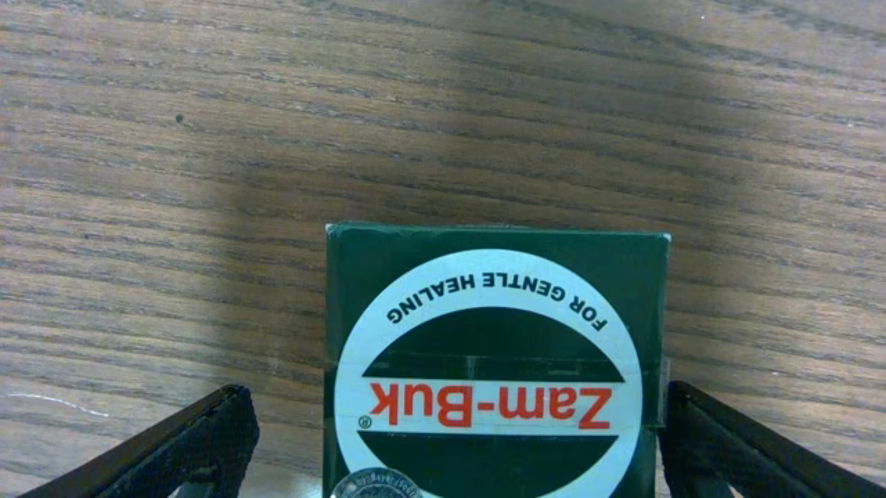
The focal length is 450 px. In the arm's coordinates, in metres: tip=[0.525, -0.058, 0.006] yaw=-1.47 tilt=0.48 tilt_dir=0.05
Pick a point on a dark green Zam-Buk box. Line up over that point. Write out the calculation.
Dark green Zam-Buk box: at (493, 327)
Spot straight below the gripper: (442, 408)
Gap right in the image ≈ 0.008 m
Gap up in the image ≈ 0.020 m
Image right, in the arm's axes = (cos(yaw), sin(yaw)) = (cos(-1.47), sin(-1.47)) = (0.101, -0.995)
Image up, in the arm's axes = (-sin(yaw), cos(yaw)) = (0.995, 0.101)
Move = gap right · image right + gap up · image up = 0.008 · (0.101, -0.995) + 0.020 · (0.995, 0.101) = (0.021, -0.006) m
Goal = tip + move = (0.525, -0.058) + (0.021, -0.006) = (0.546, -0.064) m
Distance to move = √(0.021² + (-0.006)²) = 0.022 m
Lined up already (within 0.02 m)? 0.022 ≥ 0.02, so no
